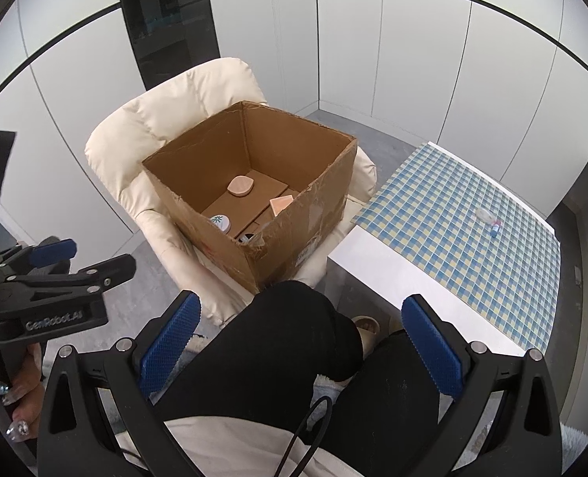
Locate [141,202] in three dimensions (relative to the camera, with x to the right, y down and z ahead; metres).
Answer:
(-0.342, -0.077, 0.462)

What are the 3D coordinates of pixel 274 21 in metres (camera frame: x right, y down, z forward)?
(-0.108, -1.100, 0.861)

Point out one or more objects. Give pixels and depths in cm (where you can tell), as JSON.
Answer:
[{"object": "cream armchair", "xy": [141, 134], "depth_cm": 45.6}, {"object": "cardboard box", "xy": [298, 228], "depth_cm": 35.0}, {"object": "checked table", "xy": [455, 290], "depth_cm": 38.8}, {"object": "pink square block", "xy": [281, 205]}, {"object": "small white jar", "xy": [220, 223]}]

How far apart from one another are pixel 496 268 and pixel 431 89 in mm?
1082

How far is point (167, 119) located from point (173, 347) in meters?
0.60

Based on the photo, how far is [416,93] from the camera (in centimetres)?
104.9

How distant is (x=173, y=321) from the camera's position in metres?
0.08

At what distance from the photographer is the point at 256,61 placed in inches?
38.37

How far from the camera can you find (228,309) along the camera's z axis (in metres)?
0.36

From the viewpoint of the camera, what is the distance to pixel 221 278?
48.1cm

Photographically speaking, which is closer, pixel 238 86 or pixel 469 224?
pixel 469 224

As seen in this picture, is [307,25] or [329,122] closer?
[307,25]

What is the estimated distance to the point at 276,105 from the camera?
1282mm

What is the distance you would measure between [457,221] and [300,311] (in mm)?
425

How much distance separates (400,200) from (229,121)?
430mm

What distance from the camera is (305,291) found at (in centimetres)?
35.3

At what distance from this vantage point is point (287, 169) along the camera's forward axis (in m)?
0.56

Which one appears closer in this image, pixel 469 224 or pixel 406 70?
pixel 469 224
